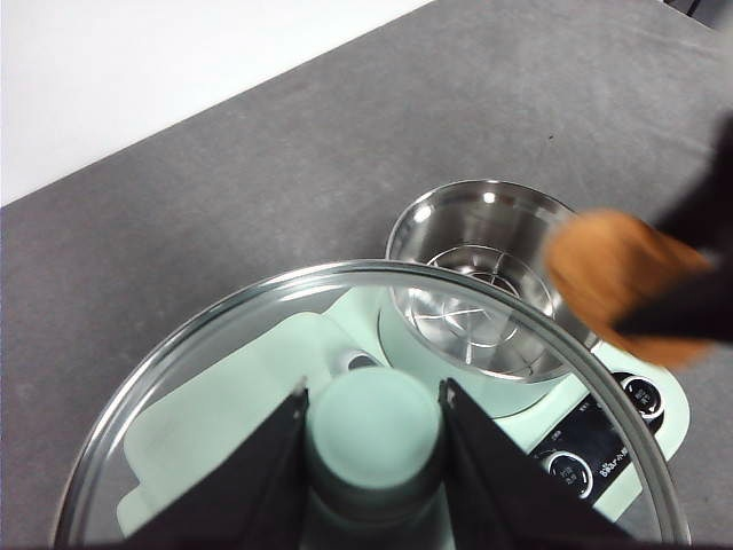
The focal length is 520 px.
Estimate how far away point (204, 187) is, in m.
0.554
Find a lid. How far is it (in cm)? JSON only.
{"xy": [324, 329], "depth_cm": 39.5}
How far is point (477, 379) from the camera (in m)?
0.323
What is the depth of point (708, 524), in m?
0.405
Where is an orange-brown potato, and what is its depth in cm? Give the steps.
Position in the image: (609, 262)
Endpoints: (605, 340), (660, 234)
Span in pixels = sqrt((660 - 605)^2 + (340 - 234)^2) = 119 px
Physical span: about 4.6 cm
Depth = focal length * physical span / span in pixels = 520 * 4.6 / 119 = 20.1 cm
